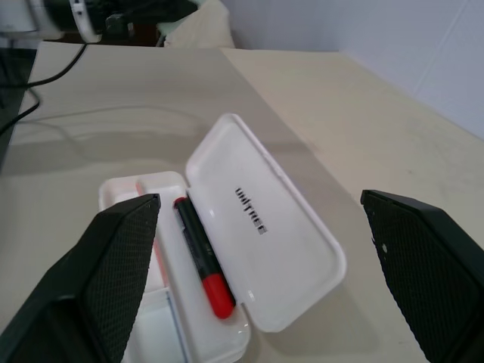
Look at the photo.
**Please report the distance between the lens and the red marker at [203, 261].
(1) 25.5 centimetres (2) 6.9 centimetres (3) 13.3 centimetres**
(1)

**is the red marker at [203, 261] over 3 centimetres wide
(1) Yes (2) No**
(2)

